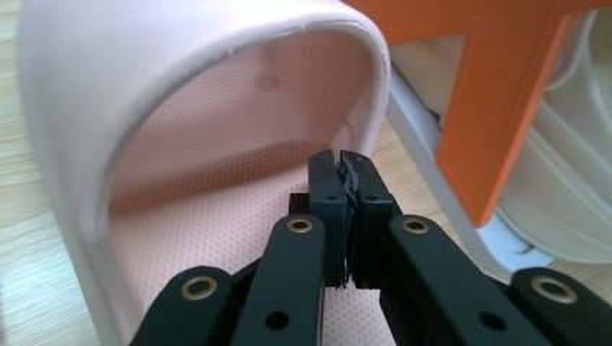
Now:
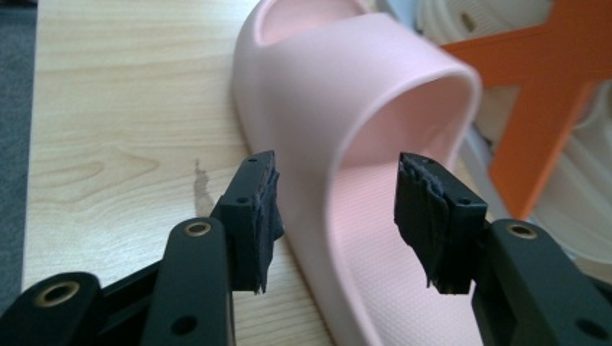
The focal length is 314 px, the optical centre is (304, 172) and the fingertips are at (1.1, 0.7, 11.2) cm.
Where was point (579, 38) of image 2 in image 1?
out of view
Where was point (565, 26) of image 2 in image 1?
out of view
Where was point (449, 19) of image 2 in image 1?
out of view
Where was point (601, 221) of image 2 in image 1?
[587, 217]
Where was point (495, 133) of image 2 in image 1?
[441, 104]
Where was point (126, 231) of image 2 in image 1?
out of view
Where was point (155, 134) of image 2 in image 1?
out of view
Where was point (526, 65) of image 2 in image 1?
[469, 1]
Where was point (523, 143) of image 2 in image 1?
[476, 118]
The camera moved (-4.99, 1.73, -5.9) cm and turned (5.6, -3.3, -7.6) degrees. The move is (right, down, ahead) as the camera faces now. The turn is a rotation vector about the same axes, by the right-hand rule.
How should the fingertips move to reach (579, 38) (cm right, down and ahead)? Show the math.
In image 1: out of view, so can't triangulate
Estimated depth ≈ 15.0 cm
Right of the camera ≈ 13.3 cm
Down from the camera ≈ -6.5 cm
Offset = (right, down, depth) − fingertips = (13.3, -6.5, 15.0) − (1.1, 0.7, 11.2) = (12.2, -7.2, 3.8) cm
Is that point where the fingertips would close? no
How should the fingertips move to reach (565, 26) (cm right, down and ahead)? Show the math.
In image 1: out of view, so can't triangulate
Estimated depth ≈ 15.4 cm
Right of the camera = (x − centre x) × depth ÷ focal length = (565 − 304) × 15.4 ÷ 314 = 12.8 cm
Down from the camera = (y − centre y) × depth ÷ focal length = (26 − 172) × 15.4 ÷ 314 = -7.2 cm
Offset = (right, down, depth) − fingertips = (12.8, -7.2, 15.4) − (1.1, 0.7, 11.2) = (11.7, -7.9, 4.2) cm
Is that point where the fingertips would close? no
